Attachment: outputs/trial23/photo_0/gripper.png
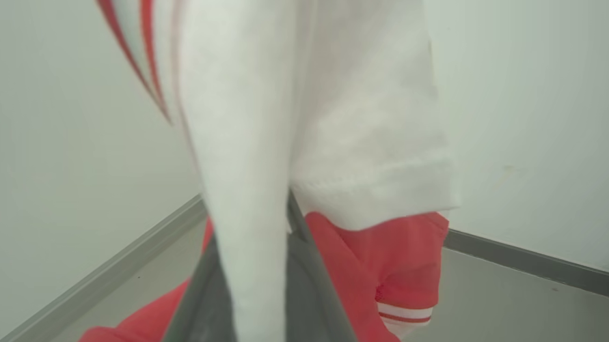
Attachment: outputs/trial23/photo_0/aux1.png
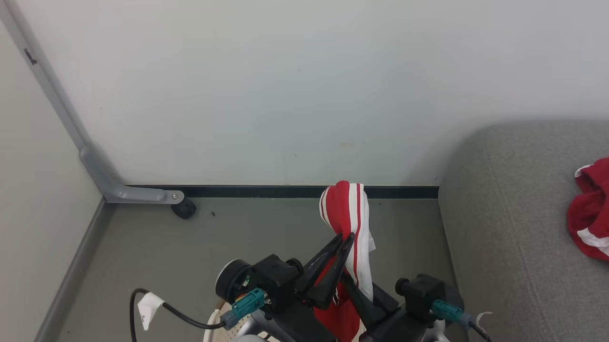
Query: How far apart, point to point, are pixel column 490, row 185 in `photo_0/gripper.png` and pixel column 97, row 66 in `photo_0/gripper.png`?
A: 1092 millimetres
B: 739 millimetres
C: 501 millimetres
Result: B
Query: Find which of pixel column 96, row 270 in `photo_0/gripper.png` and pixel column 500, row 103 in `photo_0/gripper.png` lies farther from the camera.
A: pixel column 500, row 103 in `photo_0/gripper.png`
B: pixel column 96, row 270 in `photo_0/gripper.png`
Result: B
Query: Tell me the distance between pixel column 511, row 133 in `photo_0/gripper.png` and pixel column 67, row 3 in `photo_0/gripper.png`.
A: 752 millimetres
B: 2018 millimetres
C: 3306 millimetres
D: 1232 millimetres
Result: A
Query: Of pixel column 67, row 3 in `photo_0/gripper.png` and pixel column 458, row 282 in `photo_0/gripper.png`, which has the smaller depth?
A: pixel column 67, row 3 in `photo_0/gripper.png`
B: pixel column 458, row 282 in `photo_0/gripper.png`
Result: A
